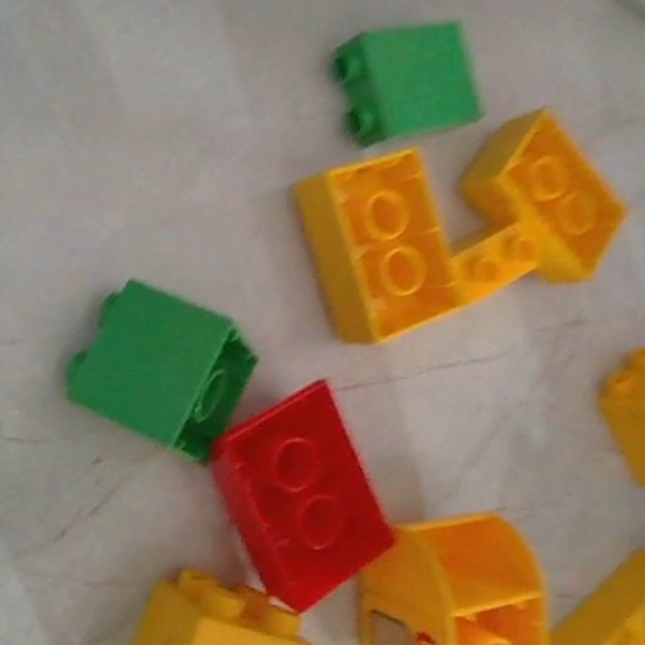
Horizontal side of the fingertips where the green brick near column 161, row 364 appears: left
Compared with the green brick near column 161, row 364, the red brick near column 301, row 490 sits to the right in the photo.
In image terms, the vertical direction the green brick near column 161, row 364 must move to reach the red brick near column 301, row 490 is down.
